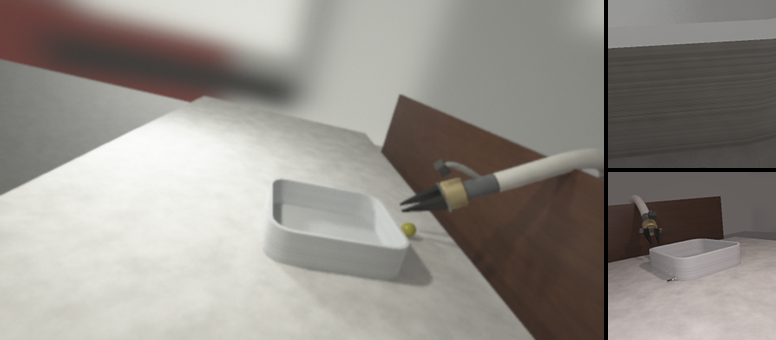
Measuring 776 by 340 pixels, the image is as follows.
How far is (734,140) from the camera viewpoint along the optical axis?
206mm

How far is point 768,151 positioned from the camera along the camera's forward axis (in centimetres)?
21.0

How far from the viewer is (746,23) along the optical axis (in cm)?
15.2

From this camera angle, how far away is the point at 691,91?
17.0 cm

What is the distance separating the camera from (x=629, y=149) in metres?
0.20
